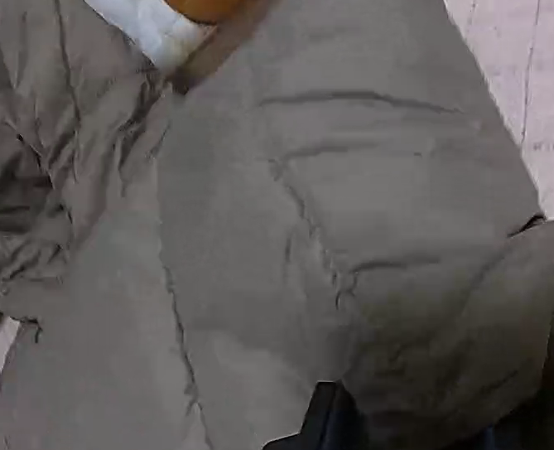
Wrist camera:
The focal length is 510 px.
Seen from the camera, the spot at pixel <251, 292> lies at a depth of 15.7 cm.
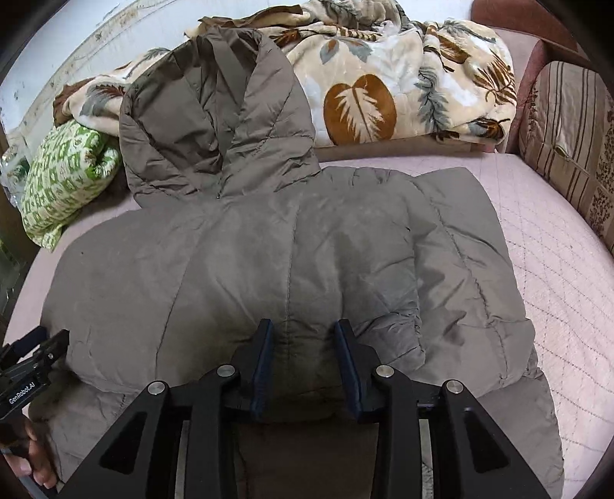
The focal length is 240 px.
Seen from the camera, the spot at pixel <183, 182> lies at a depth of 27.1 cm.
